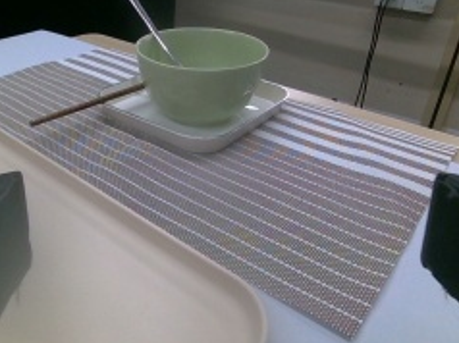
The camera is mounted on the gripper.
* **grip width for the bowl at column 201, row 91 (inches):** 3.9
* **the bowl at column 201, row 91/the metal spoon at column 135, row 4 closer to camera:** bowl
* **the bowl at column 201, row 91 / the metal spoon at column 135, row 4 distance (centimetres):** 14.6
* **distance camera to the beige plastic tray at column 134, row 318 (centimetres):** 20.5
